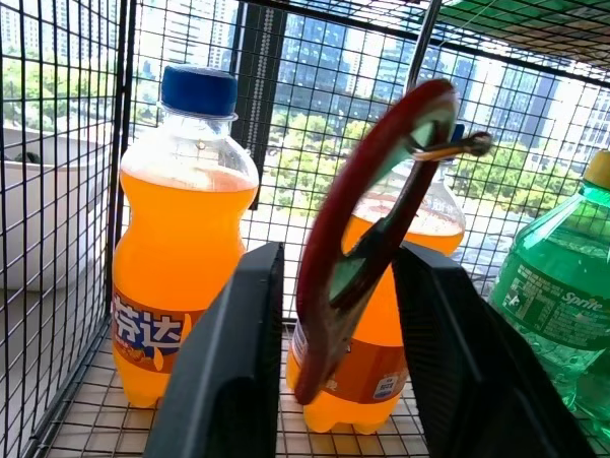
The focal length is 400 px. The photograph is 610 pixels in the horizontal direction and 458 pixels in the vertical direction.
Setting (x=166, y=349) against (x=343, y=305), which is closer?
(x=343, y=305)

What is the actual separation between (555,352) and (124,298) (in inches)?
8.47

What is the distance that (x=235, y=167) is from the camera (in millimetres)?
174

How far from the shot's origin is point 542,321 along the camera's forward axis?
0.207 metres

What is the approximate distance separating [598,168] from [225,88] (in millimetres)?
185

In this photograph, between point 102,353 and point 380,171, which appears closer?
point 380,171

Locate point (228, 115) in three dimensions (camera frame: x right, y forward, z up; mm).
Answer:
(-32, 170, 48)

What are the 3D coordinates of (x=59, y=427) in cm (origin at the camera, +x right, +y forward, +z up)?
(-11.8, 19.1, -9.6)

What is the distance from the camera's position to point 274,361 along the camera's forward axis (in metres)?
0.068

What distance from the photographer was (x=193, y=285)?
173mm

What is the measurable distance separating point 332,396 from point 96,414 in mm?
118

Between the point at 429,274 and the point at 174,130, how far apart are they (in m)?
0.127

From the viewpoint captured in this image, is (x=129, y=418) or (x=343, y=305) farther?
(x=129, y=418)

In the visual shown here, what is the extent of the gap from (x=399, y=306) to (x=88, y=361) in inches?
8.81

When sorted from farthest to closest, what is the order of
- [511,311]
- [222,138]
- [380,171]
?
1. [511,311]
2. [222,138]
3. [380,171]

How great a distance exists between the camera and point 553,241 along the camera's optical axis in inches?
8.21

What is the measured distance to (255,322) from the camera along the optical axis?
0.210 ft

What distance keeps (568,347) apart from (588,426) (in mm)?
68

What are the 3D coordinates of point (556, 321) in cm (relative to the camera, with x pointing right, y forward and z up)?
(12.8, 20.3, -4.7)

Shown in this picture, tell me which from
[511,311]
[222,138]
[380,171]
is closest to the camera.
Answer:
[380,171]

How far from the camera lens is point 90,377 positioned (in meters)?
0.225

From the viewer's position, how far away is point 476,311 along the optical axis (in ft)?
0.221

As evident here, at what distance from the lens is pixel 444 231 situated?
0.593 ft
